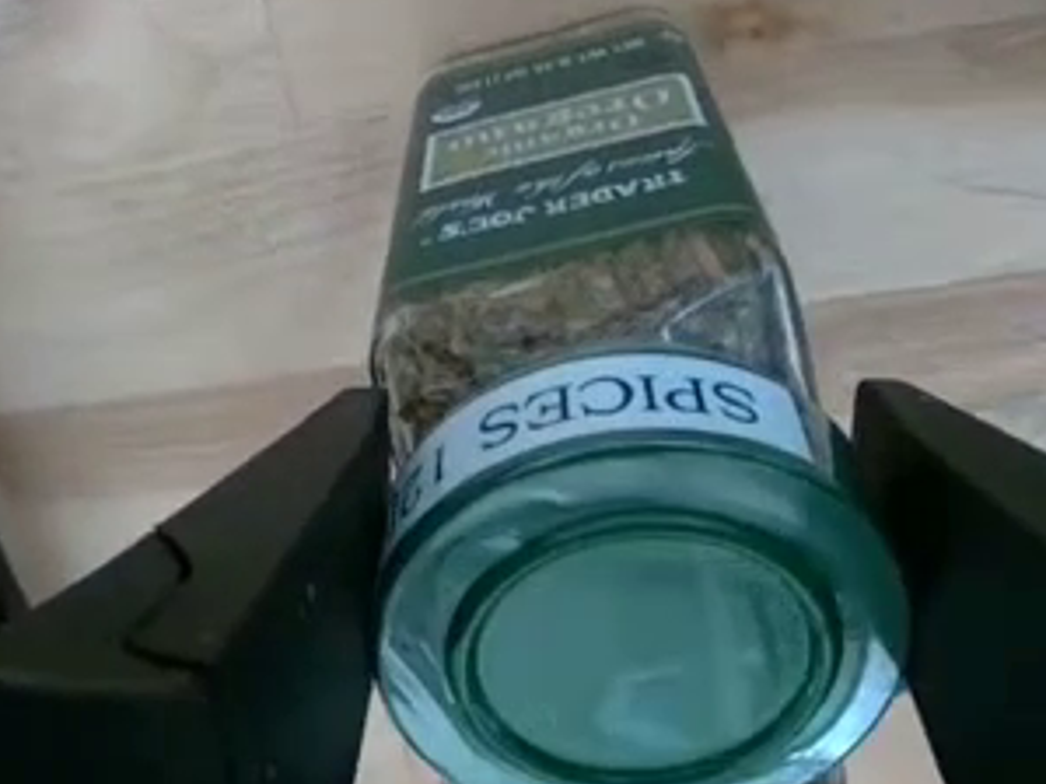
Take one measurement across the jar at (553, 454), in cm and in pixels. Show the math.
Real span ~ 3.7 cm
Endpoints: (391, 509), (809, 369)
Span in the image = sqrt((809 - 391)**2 + (509 - 369)**2) = 441 px
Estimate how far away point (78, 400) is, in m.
0.213
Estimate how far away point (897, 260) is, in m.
0.195
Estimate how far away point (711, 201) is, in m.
0.113
